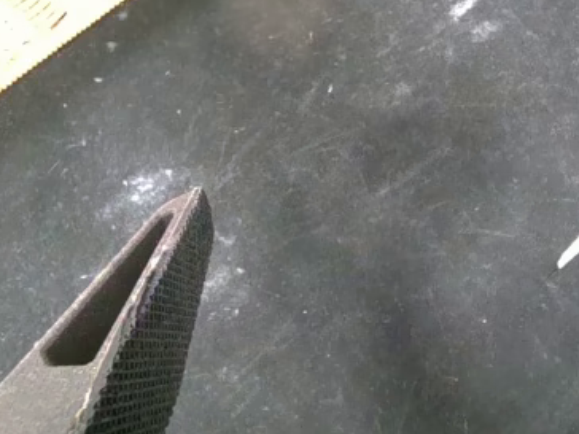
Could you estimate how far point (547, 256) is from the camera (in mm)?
212

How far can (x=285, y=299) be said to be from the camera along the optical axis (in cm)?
22.7

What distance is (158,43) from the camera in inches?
9.93

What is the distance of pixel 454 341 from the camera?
211 millimetres

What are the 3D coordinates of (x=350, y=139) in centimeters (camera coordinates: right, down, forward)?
(2.8, -3.5, 23.1)

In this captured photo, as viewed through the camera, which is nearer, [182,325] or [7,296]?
[182,325]

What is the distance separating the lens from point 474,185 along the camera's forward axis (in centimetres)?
22.0

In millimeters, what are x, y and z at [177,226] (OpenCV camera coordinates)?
(-20, 2, 99)

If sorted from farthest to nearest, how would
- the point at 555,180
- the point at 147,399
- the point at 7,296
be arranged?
the point at 7,296
the point at 555,180
the point at 147,399

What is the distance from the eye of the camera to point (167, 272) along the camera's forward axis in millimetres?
91

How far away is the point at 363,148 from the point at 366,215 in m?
0.030

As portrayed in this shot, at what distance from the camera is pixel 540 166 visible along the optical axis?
218 mm

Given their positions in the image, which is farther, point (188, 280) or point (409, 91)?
point (409, 91)

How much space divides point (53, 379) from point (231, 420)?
0.529ft

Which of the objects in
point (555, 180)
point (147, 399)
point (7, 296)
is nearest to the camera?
point (147, 399)

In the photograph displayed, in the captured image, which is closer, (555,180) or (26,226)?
(555,180)

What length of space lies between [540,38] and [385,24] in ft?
0.238

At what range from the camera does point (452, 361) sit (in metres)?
0.210

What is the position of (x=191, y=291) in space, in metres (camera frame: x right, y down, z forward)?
(-0.019, 0.015, 0.103)

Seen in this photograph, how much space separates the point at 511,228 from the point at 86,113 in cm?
20.1

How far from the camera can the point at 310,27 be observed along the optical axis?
24.2 cm

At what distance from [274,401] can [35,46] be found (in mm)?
191
